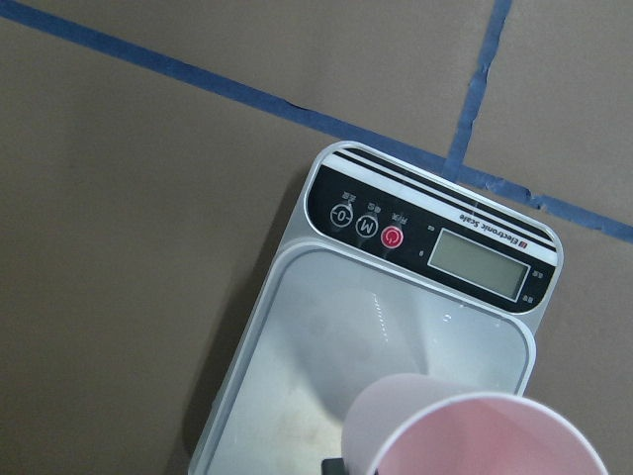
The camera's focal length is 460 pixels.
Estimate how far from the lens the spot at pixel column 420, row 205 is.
roughly 24.5 cm
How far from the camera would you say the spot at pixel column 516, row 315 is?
roughly 25.2 cm
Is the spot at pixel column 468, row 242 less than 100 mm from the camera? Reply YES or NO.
NO
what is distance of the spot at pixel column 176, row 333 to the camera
roughly 25.4 cm
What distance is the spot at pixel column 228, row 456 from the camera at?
roughly 22.7 cm
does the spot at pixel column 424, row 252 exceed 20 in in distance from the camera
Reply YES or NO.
NO
